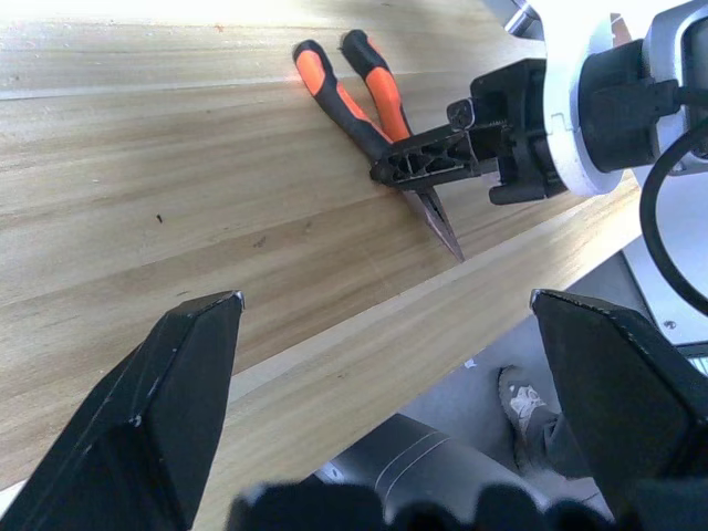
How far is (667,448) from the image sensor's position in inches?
2.48

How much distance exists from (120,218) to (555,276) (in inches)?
12.09

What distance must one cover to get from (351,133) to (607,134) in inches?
5.34

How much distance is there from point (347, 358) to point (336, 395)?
0.02 metres

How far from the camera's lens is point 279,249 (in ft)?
0.72

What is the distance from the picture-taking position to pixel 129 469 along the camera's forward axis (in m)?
0.06

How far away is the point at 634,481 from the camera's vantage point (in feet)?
0.23

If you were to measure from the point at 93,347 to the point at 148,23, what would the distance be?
15.8cm

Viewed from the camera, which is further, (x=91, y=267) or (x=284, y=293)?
(x=284, y=293)

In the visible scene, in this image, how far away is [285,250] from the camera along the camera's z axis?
0.724 ft

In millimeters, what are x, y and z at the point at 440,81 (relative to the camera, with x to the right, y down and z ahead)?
(65, -141, 326)

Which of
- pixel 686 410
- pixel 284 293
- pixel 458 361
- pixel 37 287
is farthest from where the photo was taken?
pixel 458 361

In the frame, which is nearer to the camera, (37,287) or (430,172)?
(37,287)

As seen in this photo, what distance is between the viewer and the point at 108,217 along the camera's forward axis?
0.18 metres

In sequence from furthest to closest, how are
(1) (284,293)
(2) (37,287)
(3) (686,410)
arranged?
(1) (284,293) > (2) (37,287) > (3) (686,410)

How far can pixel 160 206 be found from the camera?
0.19 m

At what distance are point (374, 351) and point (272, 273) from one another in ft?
0.23

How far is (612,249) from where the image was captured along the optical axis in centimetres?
40.3

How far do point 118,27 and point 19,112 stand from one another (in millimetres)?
65

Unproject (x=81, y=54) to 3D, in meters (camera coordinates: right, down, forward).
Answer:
(-0.121, -0.095, 0.191)

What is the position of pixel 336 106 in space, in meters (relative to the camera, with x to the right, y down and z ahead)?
(-0.010, -0.093, 0.250)

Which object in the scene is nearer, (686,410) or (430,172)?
(686,410)

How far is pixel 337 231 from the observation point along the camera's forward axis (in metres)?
0.24
